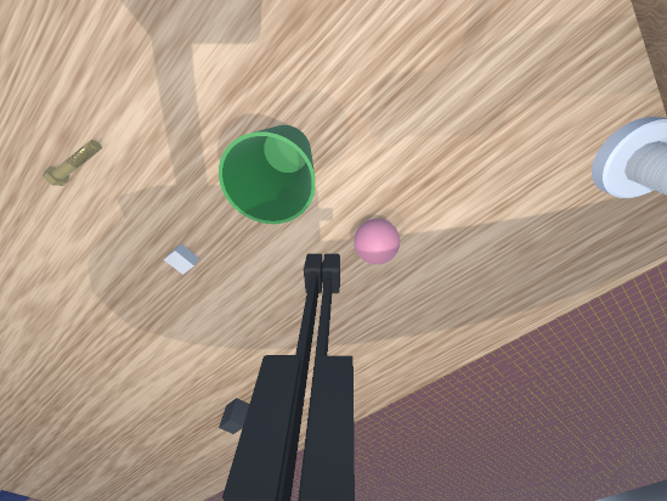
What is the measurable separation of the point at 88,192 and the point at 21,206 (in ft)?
0.290

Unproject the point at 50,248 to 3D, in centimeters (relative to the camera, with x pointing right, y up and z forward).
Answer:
(-37.3, 0.4, 40.3)

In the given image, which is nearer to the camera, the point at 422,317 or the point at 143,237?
the point at 143,237

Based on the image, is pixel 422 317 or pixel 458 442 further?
pixel 458 442

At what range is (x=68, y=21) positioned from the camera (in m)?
0.268

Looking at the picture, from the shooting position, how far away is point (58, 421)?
630 mm

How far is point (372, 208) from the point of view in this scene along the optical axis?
364 millimetres

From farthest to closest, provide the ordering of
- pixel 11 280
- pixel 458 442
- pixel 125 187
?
1. pixel 458 442
2. pixel 11 280
3. pixel 125 187

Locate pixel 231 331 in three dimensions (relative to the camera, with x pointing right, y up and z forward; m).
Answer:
(-0.163, -0.130, 0.486)

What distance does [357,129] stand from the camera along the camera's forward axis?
0.313m

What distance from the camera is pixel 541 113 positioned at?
29.9 centimetres

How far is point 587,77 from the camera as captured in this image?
28.0cm

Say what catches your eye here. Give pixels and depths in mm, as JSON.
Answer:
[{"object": "block", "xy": [181, 259], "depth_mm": 389}, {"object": "bolt", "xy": [71, 164], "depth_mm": 326}, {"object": "cup", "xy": [269, 174], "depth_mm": 318}, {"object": "ball", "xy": [377, 241], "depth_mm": 329}]

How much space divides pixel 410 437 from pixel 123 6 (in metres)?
2.704

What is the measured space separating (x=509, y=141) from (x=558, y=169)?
7.6 centimetres

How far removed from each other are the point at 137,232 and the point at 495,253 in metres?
0.481

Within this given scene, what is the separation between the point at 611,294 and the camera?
4.864 feet

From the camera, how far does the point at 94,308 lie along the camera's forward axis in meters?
0.461
